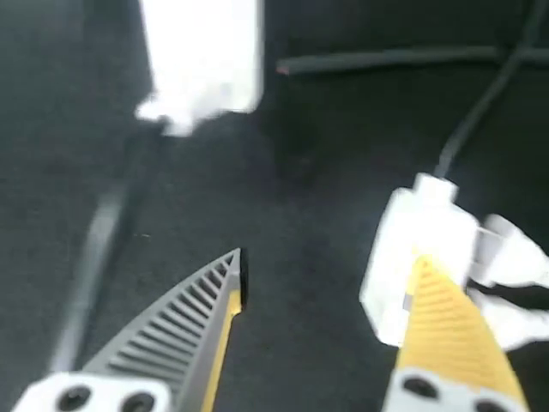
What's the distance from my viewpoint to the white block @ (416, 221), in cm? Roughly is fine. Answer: 12 centimetres
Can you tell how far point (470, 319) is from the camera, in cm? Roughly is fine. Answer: 9 centimetres
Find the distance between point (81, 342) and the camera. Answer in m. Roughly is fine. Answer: 0.17 metres
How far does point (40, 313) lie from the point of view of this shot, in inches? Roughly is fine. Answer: 7 inches
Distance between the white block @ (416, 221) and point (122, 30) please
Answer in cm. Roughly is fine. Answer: 11 centimetres
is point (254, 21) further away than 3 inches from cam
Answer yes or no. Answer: yes
